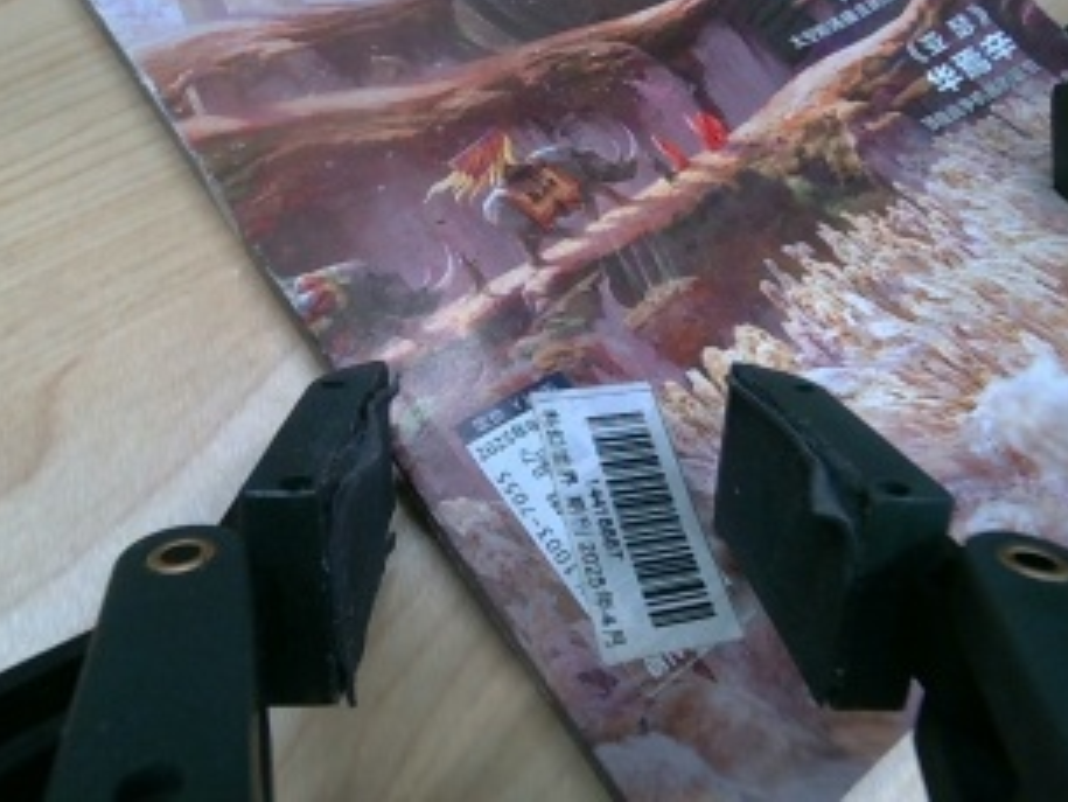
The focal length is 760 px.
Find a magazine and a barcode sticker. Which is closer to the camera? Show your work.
Magazine: pixel (583, 176), depth ≈ 13.0 cm
Barcode sticker: pixel (656, 600), depth ≈ 8.8 cm
Compare the depths: 8.8 < 13.0
Answer: barcode sticker
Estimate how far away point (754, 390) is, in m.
0.086
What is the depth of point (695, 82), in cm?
15.7
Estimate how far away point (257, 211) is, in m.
0.115
